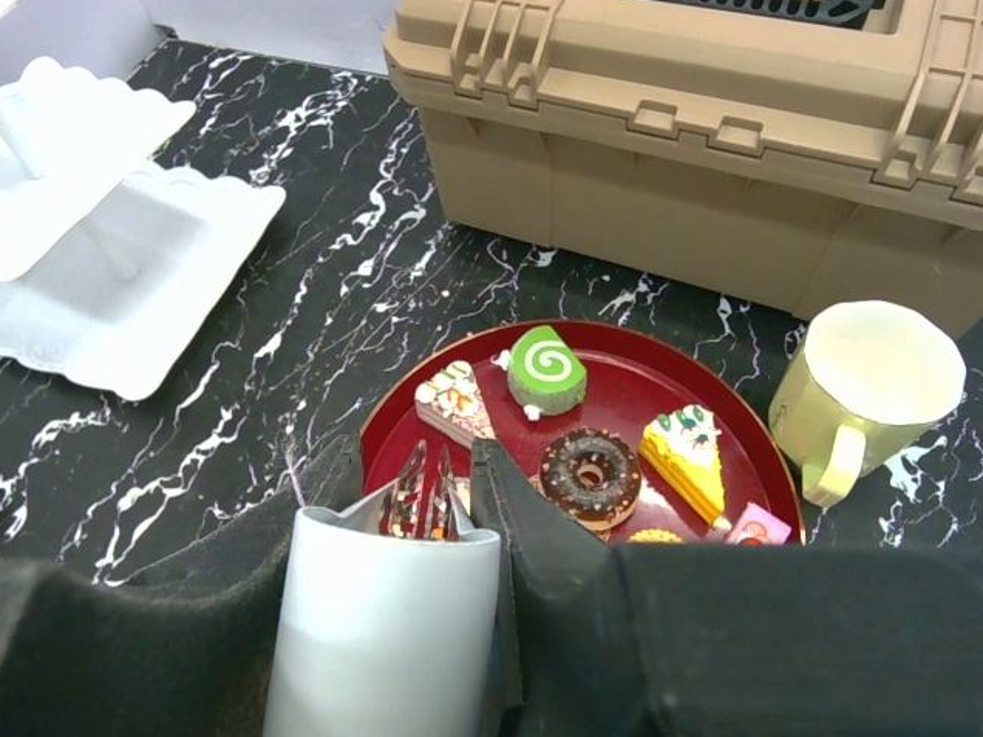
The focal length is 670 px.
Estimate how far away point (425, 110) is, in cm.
50.1
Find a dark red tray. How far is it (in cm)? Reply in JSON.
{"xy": [646, 380], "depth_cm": 50.6}
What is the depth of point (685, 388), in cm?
49.5
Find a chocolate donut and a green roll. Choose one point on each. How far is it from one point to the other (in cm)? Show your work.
Chocolate donut: pixel (591, 475), depth: about 46.1 cm
Green roll: pixel (546, 370), depth: about 48.2 cm
Difference across the image: about 7.8 cm
Depth difference = 48.2 - 46.1 = 2.1 cm
Total distance = sqrt(difference across the image^2 + depth difference^2) = sqrt(7.8^2 + 2.1^2) = 8.1 cm
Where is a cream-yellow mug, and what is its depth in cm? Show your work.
Position in the image: (874, 380)
Edge pixels: (779, 448), (933, 324)
Size in pixels = sqrt((933 - 779)^2 + (448 - 324)^2) = 198 px
Physical size: about 11.3 cm
Distance = focal length * physical size / size in pixels = 670 * 11.3 / 198 = 38.2 cm
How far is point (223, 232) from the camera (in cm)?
63.6
